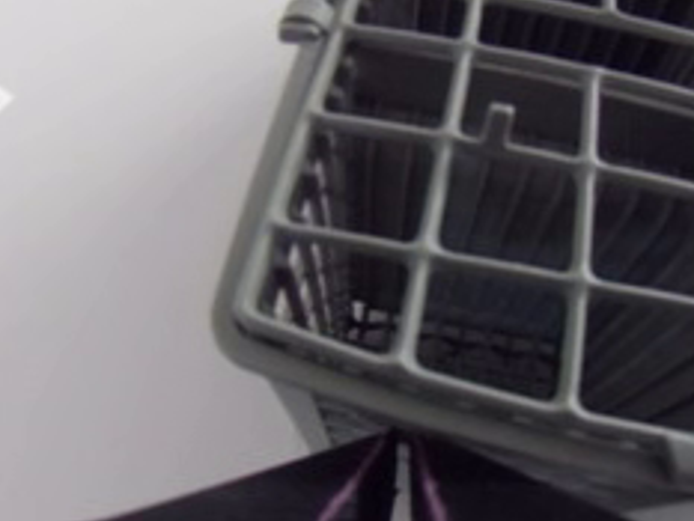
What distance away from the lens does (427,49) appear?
0.389 feet

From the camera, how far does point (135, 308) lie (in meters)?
0.210

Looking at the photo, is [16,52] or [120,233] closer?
[120,233]

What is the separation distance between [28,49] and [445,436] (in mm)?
261

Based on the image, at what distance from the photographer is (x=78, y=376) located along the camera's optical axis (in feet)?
0.652

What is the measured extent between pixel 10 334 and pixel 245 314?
0.145 meters

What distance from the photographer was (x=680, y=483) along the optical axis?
0.089 metres

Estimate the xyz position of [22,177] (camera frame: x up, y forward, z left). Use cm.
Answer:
(3.1, 23.5, 12.4)

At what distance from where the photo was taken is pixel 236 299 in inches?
3.95

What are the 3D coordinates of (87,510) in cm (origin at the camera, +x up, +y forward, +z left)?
(-7.2, 17.8, 7.7)

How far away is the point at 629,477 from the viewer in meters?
0.090

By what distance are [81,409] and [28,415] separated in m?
0.019

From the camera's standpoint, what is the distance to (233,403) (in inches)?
7.66

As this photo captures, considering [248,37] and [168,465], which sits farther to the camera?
[248,37]

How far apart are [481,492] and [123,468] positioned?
14.1 centimetres

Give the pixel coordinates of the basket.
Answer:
[543, 230]

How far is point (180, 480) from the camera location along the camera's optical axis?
0.184 m

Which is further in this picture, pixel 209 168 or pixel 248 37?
pixel 248 37
